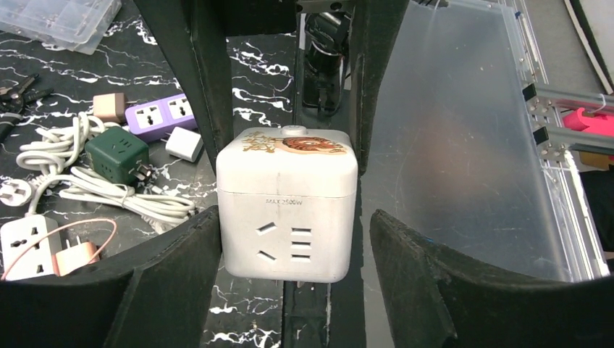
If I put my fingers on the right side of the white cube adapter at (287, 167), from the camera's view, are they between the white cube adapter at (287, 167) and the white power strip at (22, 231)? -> No
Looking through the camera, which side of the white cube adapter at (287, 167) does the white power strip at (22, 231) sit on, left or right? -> Left
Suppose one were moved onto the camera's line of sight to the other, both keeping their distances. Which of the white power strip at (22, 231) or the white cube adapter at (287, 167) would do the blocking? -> The white cube adapter
